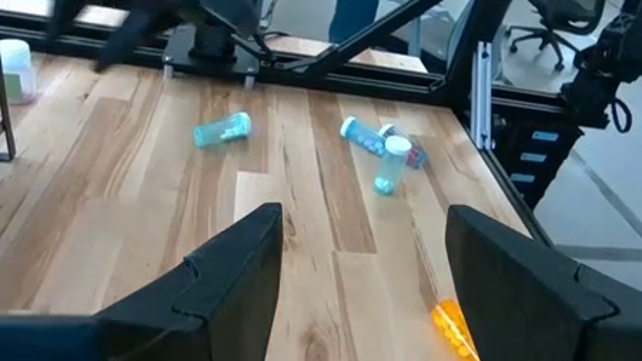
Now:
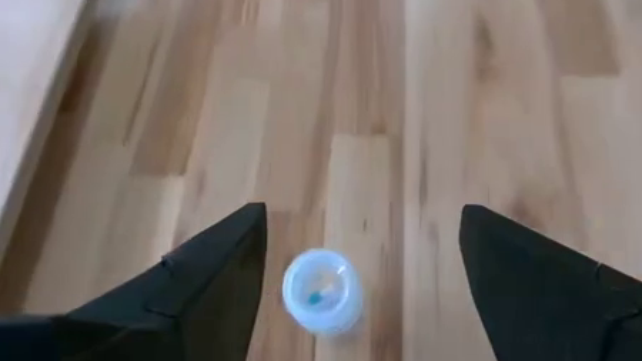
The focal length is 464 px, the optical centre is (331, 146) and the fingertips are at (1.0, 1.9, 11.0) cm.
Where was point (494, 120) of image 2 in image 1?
[295, 276]
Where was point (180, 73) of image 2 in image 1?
[39, 228]
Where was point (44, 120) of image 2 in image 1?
out of view
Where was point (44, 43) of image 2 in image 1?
out of view
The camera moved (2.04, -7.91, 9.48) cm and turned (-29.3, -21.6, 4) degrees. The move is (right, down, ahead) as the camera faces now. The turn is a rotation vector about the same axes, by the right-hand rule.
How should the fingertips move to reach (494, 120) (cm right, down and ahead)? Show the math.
In image 1: (295, 276)
Lens distortion: small
Corrected for the turn = (295, 276) rotated by (29.3, 21.6, -4) degrees = (479, 27)
Disparity in y = 27 - 120 = -93 px
Pixels from centre = 27 - 146 = -119 px
Depth = (focal length * move down - pixels from centre * move ahead) / disparity = (464 * (-7.91) - (-119) * 9.48) / (-93) = (-3670.24 - (-1128.12)) / (-93) = -2542.12 / (-93) = 27.3 cm
Right of the camera = (x - centre x) * depth / focal length = (494 - 331) * 27.3 / 464 = 9.6 cm
Down from the camera = (y - centre y) * depth / focal length = (120 - 146) * 27.3 / 464 = -1.5 cm
From the fingertips = (right, down, depth) - fingertips = (9.6, -1.5, 27.3) - (1.0, 1.9, 11.0) = (8.6, -3.4, 16.3) cm
Between the fingers? no
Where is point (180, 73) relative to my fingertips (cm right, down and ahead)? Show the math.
In image 1: (39, 228)
Lens distortion: small
Corrected for the turn = (39, 228) rotated by (29.3, 21.6, -4) degrees = (239, -1)
Disparity in y = -1 - 73 = -74 px
Pixels from centre = -1 - 146 = -147 px
Depth = (focal length * move down - pixels from centre * move ahead) / disparity = (464 * (-7.91) - (-147) * 9.48) / (-74) = (-3670.24 - (-1393.56)) / (-74) = -2276.68 / (-74) = 30.8 cm
Right of the camera = (x - centre x) * depth / focal length = (180 - 331) * 30.8 / 464 = -10.0 cm
Down from the camera = (y - centre y) * depth / focal length = (73 - 146) * 30.8 / 464 = -4.8 cm
From the fingertips = (right, down, depth) - fingertips = (-10.0, -4.8, 30.8) - (1.0, 1.9, 11.0) = (-11.0, -6.7, 19.8) cm
Between the fingers? no
